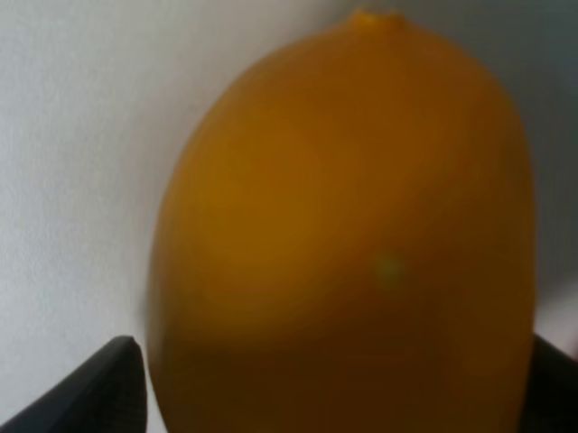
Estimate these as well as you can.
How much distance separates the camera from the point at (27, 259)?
Roughly 115 millimeters.
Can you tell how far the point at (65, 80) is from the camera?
Maybe 100 millimeters.
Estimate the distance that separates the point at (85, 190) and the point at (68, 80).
The distance is about 22 millimeters.
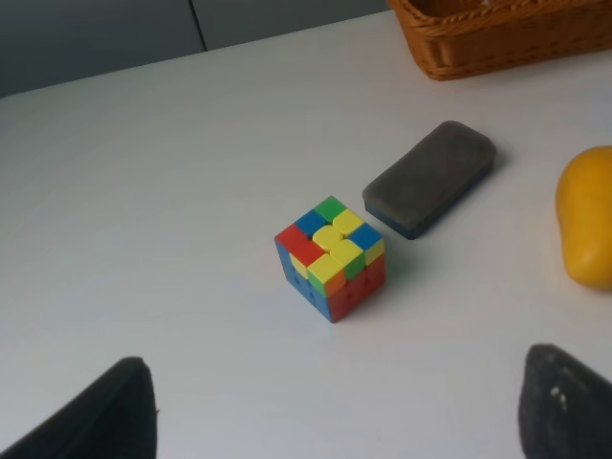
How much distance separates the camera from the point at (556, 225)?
Roughly 462 millimeters.
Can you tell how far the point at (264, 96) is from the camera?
Maybe 610 millimeters.
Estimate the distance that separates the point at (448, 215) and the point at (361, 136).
The distance is about 125 millimeters.
